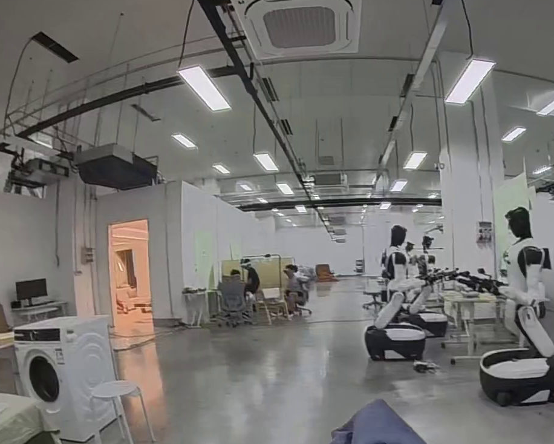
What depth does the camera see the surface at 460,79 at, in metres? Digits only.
3.772
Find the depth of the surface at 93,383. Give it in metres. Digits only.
2.183
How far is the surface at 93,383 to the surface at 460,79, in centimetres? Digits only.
495.6
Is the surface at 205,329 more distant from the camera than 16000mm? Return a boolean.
false
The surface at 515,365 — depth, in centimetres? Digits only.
198.0
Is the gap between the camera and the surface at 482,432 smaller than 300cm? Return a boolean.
true
